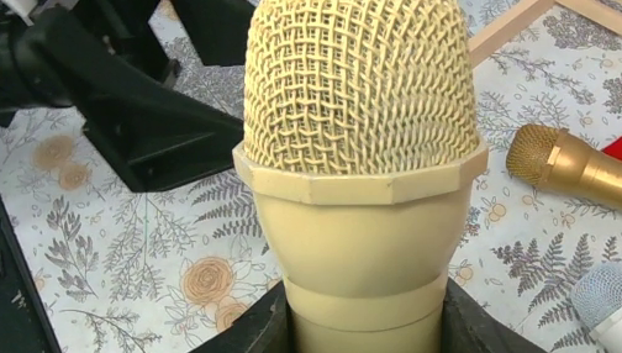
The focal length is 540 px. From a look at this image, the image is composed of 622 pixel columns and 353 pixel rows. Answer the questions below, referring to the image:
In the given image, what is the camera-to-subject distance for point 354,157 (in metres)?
0.088

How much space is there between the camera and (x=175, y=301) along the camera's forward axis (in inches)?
15.94

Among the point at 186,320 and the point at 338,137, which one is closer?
the point at 338,137

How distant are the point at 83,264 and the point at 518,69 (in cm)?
40.5

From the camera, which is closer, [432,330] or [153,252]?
[432,330]

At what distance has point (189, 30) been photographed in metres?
0.349

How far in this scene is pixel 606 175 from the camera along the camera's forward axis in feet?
1.165

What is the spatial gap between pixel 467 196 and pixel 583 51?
0.450 m

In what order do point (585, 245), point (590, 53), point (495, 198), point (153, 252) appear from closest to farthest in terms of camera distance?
point (585, 245) → point (495, 198) → point (153, 252) → point (590, 53)

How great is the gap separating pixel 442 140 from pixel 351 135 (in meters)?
0.016

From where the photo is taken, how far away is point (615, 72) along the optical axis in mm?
452

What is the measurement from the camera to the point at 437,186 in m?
0.089

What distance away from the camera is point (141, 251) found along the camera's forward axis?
17.23 inches

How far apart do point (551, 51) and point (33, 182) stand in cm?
48.1

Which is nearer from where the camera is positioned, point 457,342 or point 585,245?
point 457,342

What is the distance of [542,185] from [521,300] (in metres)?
0.086

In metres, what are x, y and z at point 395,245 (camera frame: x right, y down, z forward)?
(0.015, 0.012, 0.093)

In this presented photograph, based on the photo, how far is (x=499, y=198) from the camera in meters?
0.402

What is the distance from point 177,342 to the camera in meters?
0.386

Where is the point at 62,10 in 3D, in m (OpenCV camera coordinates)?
(-0.105, -0.070, 0.247)

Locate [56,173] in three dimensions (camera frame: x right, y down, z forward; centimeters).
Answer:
(-22.5, -0.1, 50.4)

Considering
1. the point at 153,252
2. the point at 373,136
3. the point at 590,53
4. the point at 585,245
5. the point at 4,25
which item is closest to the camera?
the point at 373,136

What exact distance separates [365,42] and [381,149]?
1.7 cm
